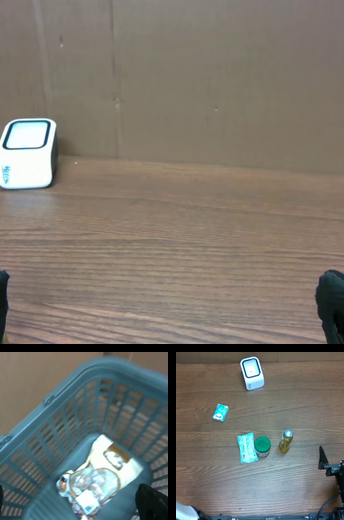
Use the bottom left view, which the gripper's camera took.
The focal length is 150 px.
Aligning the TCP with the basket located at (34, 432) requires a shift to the left.
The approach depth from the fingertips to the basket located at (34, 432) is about 183 mm.
